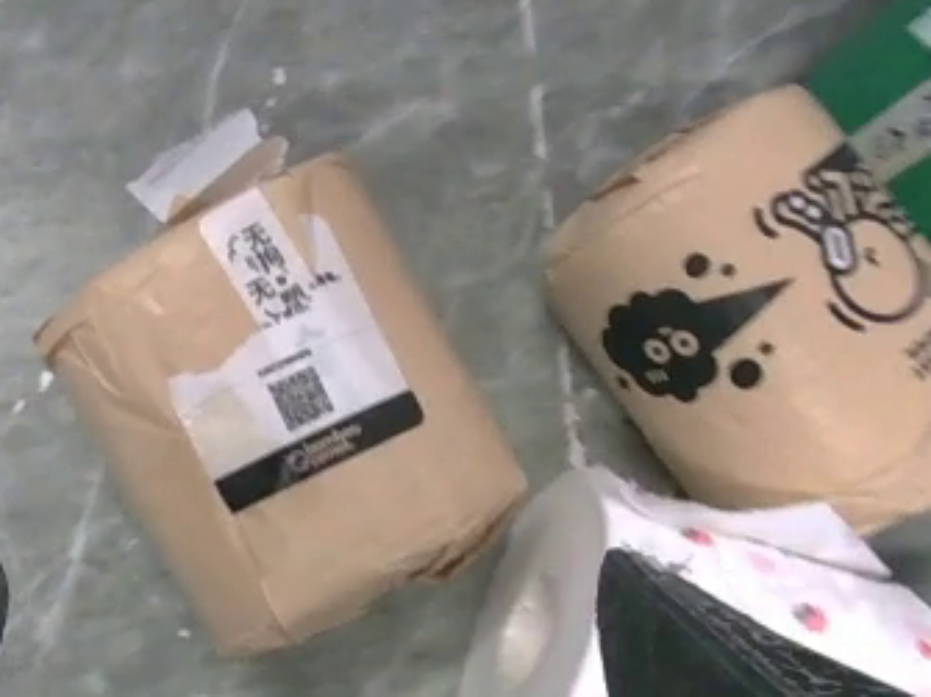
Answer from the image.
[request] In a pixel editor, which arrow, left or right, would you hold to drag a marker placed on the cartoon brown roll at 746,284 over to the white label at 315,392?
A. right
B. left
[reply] B
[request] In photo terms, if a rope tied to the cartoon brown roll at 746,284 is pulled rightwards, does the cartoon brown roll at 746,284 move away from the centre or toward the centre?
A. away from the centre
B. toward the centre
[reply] A
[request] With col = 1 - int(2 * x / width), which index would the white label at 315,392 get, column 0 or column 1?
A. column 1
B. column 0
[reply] A
